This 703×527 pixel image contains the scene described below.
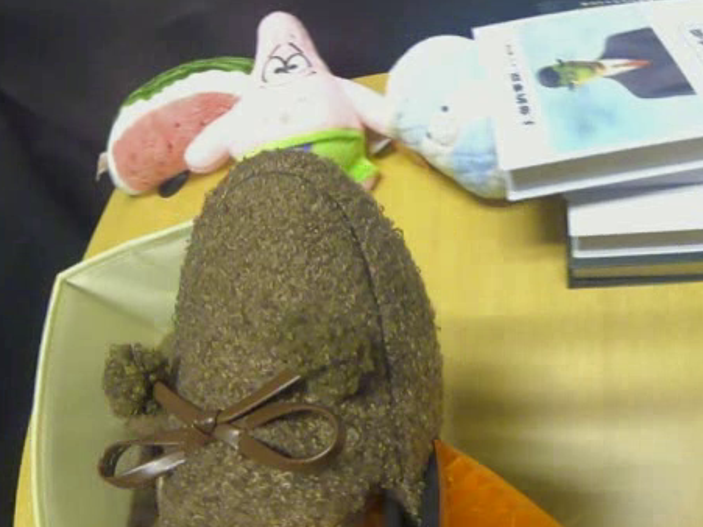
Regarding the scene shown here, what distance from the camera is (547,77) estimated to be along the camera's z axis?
0.320m

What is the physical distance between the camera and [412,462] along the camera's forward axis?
0.115 metres

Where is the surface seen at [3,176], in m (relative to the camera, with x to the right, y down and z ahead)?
(-0.732, -0.193, 0.873)

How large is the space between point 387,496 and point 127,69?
0.838 metres

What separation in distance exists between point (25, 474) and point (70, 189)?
28.67 inches

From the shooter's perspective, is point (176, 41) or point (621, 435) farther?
point (176, 41)

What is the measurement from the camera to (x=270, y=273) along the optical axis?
13.2cm

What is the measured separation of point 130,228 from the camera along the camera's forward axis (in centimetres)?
69.5

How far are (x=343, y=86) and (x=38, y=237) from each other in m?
0.822

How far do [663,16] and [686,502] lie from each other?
42.9 cm

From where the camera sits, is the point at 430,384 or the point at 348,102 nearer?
the point at 430,384

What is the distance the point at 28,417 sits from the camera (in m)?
0.867

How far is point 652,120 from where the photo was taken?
0.268m

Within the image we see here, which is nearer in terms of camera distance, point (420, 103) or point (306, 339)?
point (306, 339)

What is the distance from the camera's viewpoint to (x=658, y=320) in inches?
13.17

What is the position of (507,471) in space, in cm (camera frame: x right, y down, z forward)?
(10.8, 17.5, 33.2)

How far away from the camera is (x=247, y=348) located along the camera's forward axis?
124 millimetres
